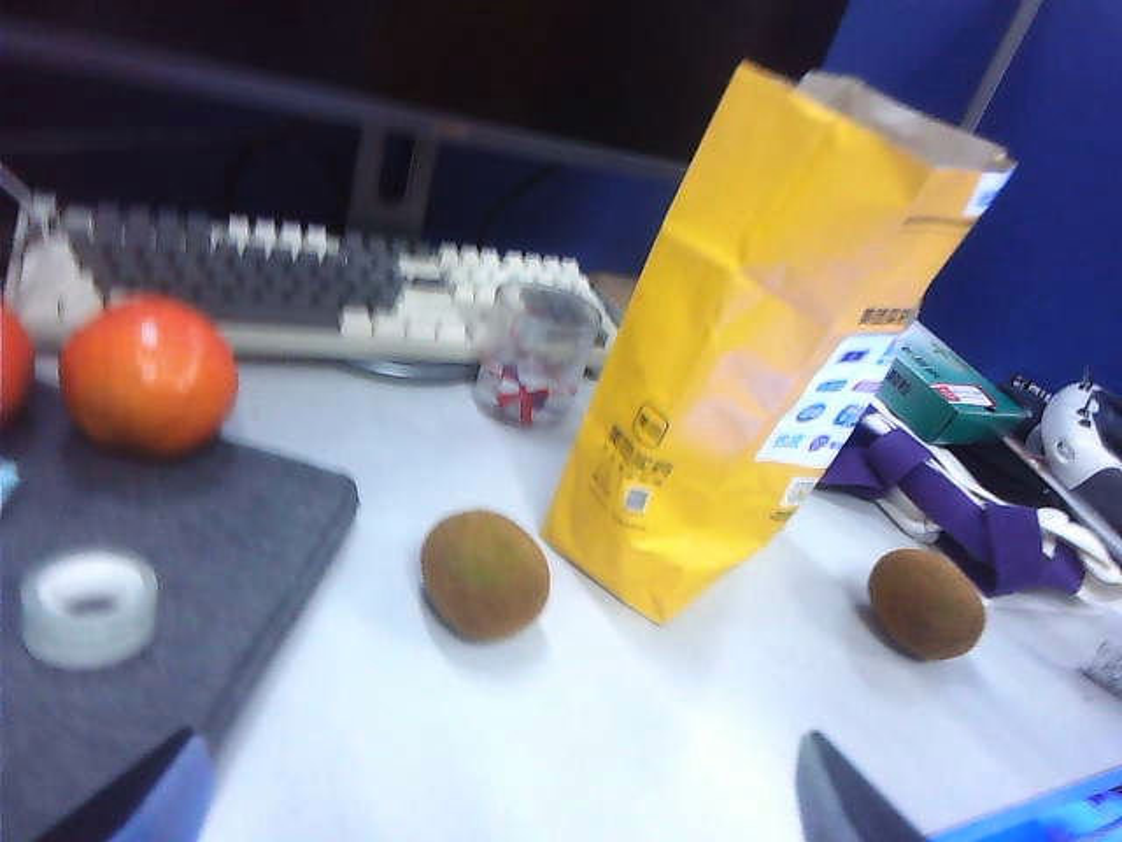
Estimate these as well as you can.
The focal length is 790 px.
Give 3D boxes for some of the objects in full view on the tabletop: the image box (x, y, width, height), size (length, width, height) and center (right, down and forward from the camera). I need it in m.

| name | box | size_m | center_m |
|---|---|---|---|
| brown kiwi fruit | [421, 510, 129, 130] | [0.061, 0.046, 0.050] | [-0.042, 0.085, 0.399] |

